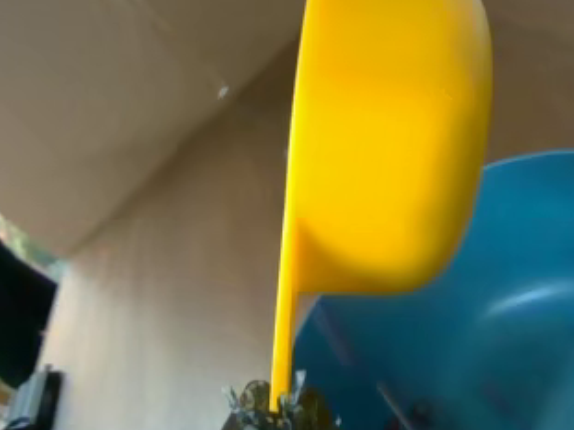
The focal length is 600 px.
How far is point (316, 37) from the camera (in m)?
0.10
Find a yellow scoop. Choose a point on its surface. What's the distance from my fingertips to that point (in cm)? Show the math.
Where the fingertips would meet: pixel (288, 414), depth: about 9.5 cm
Yellow scoop: pixel (392, 106), depth: about 9.7 cm
Ahead = object depth - fingertip depth = 9.7 - 9.5 = 0.2 cm
Right of the fingertips: about 1.7 cm
Down from the fingertips: about -4.9 cm
Total distance = sqrt(ahead^2 + right^2 + down^2) = sqrt(0.2^2 + 1.7^2 + (-4.9)^2) = 5.2 cm
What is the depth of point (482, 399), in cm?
24.5
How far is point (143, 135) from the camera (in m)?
0.96
